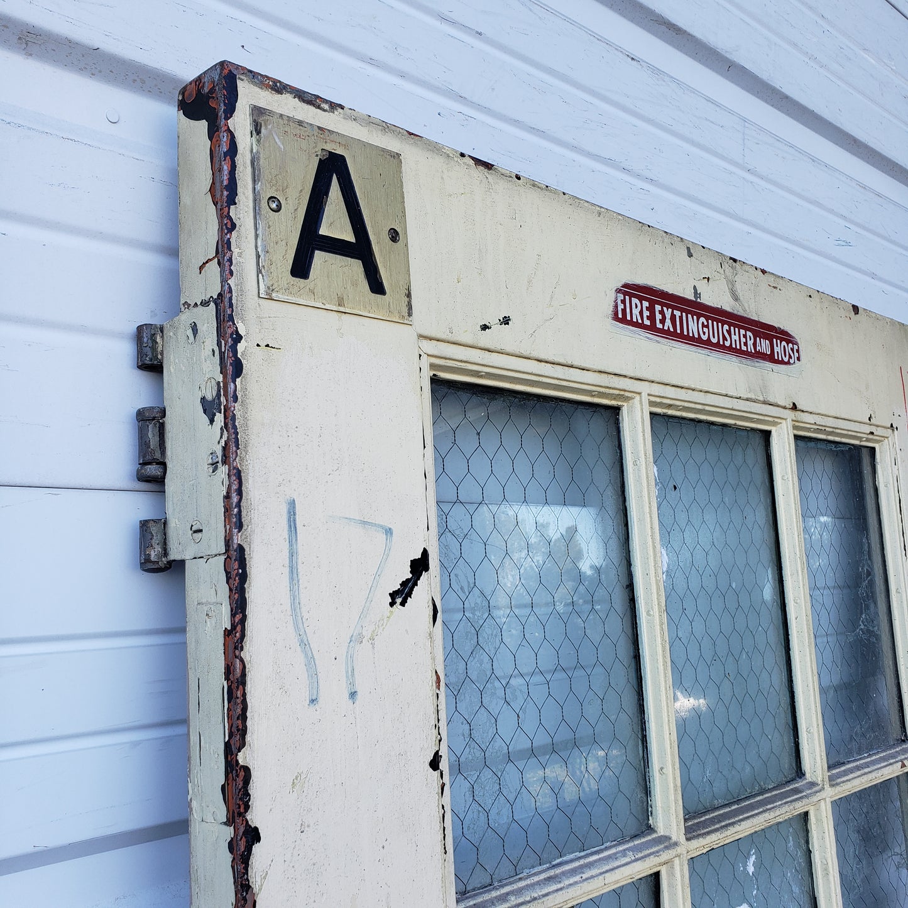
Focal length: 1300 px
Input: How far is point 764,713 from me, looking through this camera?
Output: Looks like 80.0 centimeters.
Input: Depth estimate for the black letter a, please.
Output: Roughly 58.3 centimeters.
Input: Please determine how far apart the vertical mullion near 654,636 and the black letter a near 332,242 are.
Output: Somewhere around 27.9 centimeters.
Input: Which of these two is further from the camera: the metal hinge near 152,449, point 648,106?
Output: That would be point 648,106.
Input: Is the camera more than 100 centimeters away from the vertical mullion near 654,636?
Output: no
